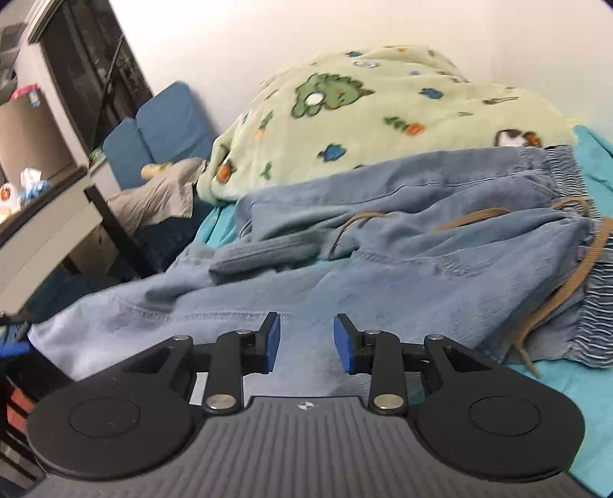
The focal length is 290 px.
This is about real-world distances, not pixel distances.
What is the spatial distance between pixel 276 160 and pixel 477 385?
592 millimetres

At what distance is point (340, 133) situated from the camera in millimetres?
530

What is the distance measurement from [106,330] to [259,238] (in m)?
0.24

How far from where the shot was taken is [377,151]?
0.48m

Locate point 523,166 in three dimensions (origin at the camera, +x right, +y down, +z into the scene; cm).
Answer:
(29.2, -11.4, 29.3)

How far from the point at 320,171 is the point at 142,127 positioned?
109.7 cm

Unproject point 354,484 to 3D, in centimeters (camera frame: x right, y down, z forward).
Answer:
(0.7, 3.6, 3.2)

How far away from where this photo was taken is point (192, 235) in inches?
40.43

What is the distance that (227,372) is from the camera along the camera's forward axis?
0.234 feet

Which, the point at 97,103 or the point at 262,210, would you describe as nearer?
the point at 262,210

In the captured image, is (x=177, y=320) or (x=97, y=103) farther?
(x=97, y=103)

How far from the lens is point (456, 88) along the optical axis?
52.0 cm

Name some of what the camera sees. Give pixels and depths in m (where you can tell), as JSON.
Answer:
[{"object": "brown drawstring", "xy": [567, 284]}, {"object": "turquoise bed sheet", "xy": [589, 403]}, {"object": "green dinosaur-print fleece blanket", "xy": [383, 115], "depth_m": 0.504}]

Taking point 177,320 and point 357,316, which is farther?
point 177,320

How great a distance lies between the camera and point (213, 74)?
1.01m

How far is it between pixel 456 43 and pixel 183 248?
4.361 ft

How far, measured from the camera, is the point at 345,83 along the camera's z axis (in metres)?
0.58

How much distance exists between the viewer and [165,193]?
0.88m
